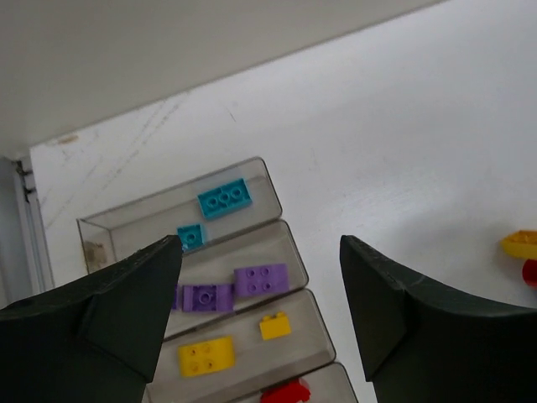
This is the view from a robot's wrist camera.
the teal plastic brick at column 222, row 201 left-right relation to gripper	left
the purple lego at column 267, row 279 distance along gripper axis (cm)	8.6
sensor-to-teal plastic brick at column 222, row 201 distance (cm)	41.9
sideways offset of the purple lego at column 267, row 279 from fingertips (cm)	right by 0.2
